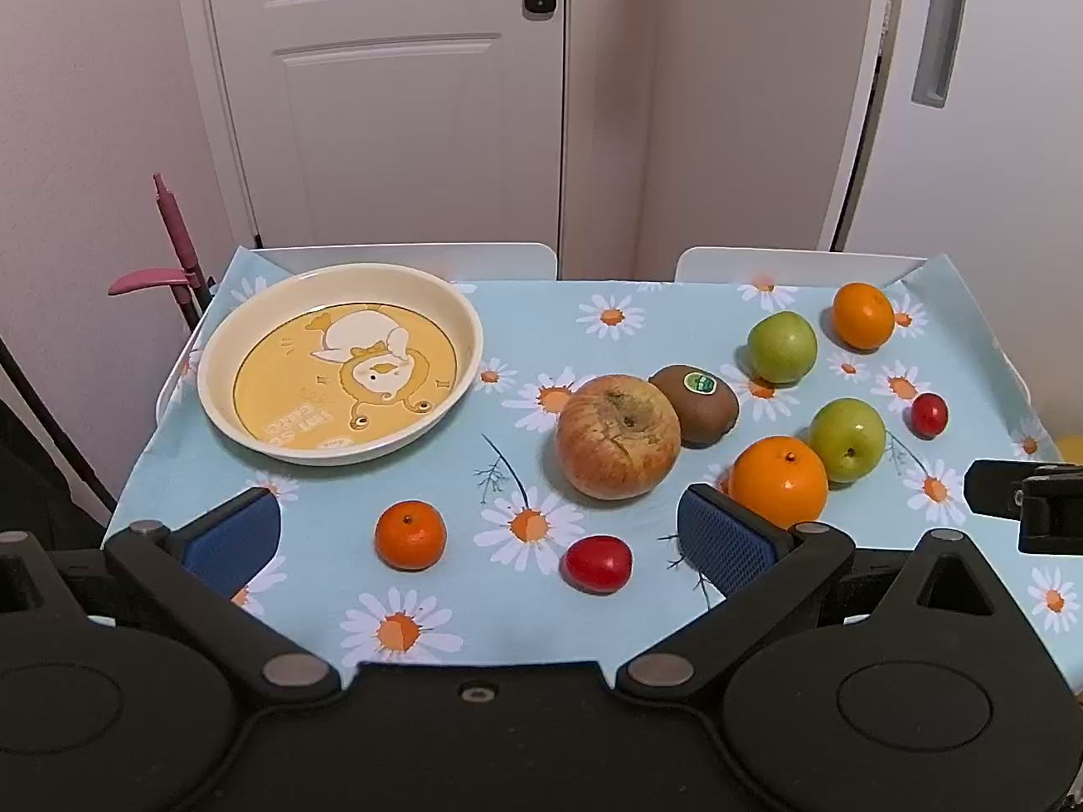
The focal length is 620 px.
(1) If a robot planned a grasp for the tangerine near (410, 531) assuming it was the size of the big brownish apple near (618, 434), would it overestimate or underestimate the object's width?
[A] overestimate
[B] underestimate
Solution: [A]
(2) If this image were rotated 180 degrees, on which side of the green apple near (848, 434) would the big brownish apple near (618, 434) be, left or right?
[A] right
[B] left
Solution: [A]
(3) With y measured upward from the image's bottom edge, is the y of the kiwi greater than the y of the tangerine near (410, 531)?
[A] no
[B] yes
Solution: [B]
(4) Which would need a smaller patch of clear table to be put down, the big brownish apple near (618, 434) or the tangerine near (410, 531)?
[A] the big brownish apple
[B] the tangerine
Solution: [B]
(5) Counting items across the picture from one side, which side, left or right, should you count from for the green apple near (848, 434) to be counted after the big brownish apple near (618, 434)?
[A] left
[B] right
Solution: [A]
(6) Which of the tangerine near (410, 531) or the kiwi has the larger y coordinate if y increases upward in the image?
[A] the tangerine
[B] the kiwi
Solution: [B]
